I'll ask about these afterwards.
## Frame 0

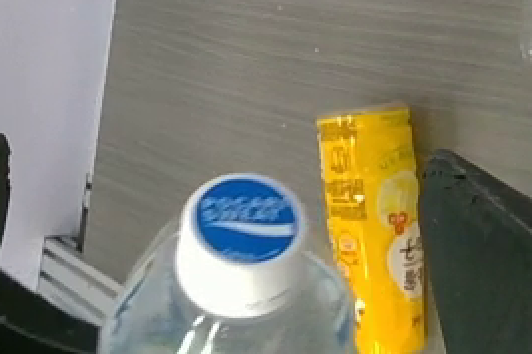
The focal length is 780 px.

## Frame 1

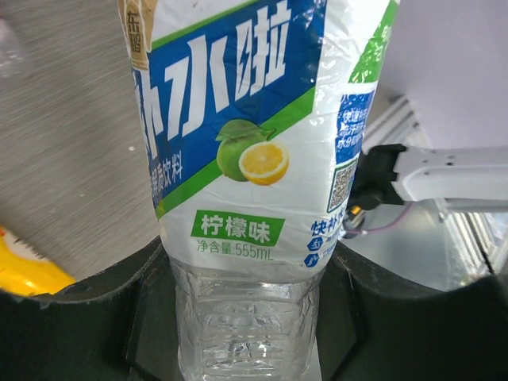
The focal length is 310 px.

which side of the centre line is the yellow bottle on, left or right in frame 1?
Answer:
left
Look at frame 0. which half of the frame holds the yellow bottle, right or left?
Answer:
right
